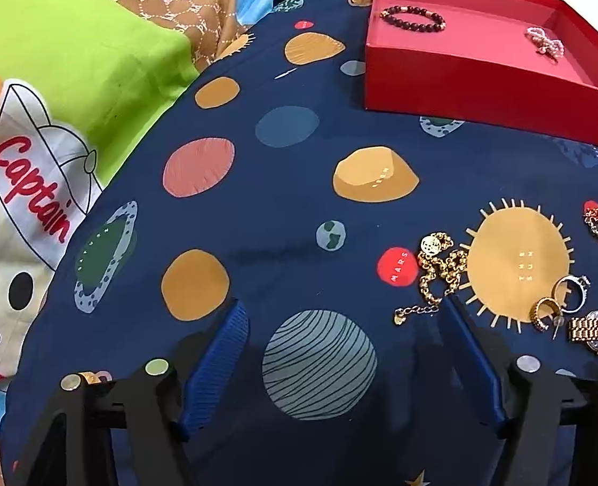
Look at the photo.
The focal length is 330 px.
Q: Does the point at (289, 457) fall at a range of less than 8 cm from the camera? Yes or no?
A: no
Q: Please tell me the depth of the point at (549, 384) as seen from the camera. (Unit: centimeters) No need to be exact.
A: 6 cm
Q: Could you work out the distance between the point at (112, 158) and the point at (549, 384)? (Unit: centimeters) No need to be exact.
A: 27 cm
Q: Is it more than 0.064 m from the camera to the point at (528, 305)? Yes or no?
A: yes
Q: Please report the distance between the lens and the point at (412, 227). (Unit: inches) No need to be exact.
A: 6 in
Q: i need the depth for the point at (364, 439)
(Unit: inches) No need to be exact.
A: 4 in
